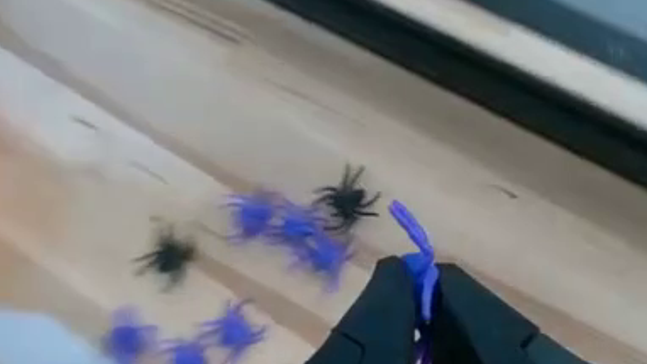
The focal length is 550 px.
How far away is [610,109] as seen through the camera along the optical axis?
235 millimetres

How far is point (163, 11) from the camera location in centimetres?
31.9

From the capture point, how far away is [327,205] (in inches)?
10.77

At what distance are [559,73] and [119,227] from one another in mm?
235

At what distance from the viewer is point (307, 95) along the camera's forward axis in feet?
0.94

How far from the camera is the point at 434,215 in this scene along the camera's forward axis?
0.26 metres

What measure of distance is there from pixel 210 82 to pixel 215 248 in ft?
0.29

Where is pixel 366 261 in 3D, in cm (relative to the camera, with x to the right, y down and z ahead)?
(2.1, 3.8, 26.4)

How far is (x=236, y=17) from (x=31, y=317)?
7.64 inches

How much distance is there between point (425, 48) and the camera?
26.5cm

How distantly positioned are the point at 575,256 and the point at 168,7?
0.25m

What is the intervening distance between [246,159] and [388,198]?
7.7cm

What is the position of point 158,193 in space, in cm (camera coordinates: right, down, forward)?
(-8.6, 0.6, 29.9)

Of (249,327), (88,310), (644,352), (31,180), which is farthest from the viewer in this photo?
(31,180)

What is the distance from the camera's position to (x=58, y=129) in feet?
1.06

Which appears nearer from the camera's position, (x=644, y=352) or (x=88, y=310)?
(x=644, y=352)

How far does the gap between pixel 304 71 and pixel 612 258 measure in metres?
0.17

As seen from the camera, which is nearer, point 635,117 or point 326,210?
point 635,117

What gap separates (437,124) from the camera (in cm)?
26.6

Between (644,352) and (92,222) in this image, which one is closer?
(644,352)

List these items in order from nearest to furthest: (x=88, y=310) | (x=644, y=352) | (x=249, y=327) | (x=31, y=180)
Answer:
(x=644, y=352) < (x=249, y=327) < (x=88, y=310) < (x=31, y=180)

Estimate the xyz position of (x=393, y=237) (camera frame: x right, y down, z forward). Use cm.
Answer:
(3.4, 2.7, 26.2)

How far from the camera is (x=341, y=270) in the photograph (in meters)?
0.27
